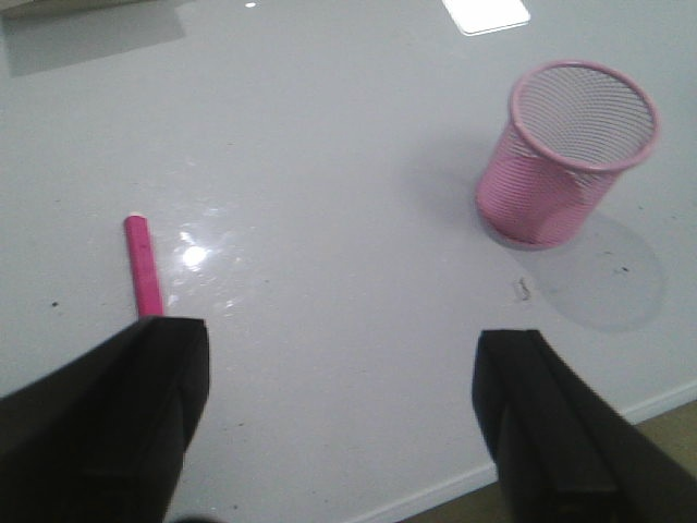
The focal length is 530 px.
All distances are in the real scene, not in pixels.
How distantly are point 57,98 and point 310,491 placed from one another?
1.201 ft

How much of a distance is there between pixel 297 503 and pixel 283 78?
1.078 ft

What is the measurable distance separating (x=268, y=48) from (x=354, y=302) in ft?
0.835

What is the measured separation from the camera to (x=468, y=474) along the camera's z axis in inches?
12.19

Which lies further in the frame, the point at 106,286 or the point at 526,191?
the point at 106,286

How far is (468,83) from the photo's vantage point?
464 millimetres

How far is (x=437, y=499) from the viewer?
302 millimetres

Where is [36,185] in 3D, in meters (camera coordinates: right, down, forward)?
(-0.233, -0.038, 0.400)

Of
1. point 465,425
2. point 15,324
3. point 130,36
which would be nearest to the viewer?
point 465,425

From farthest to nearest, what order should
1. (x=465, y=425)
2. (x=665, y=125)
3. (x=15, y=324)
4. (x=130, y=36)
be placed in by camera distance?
(x=130, y=36) → (x=665, y=125) → (x=15, y=324) → (x=465, y=425)

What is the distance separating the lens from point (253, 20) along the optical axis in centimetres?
49.7

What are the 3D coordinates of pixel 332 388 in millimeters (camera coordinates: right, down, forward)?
(-10, 94, 331)

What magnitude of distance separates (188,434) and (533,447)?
0.062 metres

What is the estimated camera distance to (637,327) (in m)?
0.357

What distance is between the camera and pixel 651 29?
1.654 feet

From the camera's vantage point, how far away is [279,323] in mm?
351

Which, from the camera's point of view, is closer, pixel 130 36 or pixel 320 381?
pixel 320 381

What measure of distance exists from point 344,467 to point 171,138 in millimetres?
278

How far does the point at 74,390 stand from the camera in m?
0.081

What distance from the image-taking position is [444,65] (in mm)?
474

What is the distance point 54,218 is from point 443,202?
0.930 feet

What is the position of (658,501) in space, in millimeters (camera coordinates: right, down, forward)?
(39, 33, 67)

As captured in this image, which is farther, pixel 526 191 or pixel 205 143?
pixel 205 143
